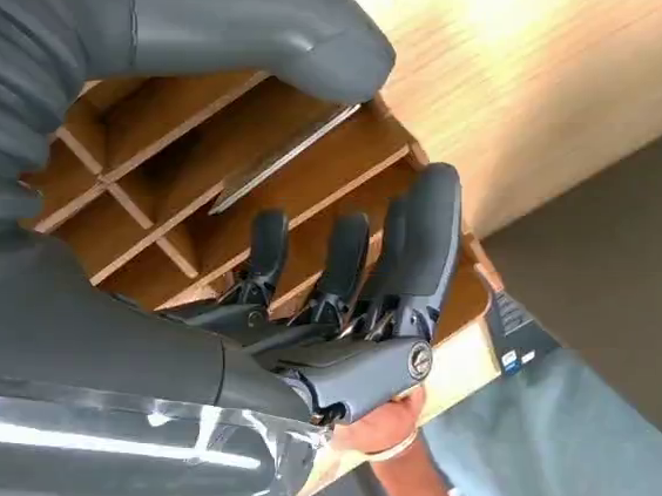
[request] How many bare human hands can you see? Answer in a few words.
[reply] Just one hand.
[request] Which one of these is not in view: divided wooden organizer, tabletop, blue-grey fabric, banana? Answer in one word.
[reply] Banana
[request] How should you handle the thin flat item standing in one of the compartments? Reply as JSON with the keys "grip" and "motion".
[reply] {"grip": "gentle pinch on its two flat faces", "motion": "lift slowly along the slot without knocking the dividers"}
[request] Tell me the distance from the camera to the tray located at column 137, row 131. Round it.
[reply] 20 centimetres.
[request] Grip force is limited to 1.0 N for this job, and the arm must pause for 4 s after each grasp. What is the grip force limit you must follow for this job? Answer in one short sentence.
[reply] The grip force limit is 1.0 N.
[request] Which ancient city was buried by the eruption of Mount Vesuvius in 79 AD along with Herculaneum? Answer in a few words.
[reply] The Roman city of Pompeii
